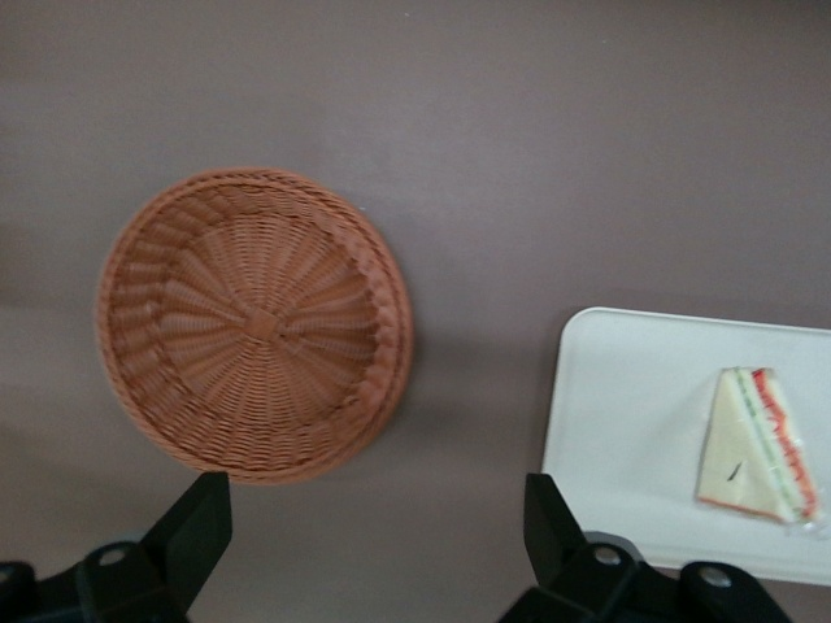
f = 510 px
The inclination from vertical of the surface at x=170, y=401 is 34 degrees.
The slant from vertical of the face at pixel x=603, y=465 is 90 degrees.
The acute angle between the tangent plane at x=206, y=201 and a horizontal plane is 60 degrees.
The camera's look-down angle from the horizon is 82 degrees.
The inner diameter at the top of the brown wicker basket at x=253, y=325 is 27.4 cm.
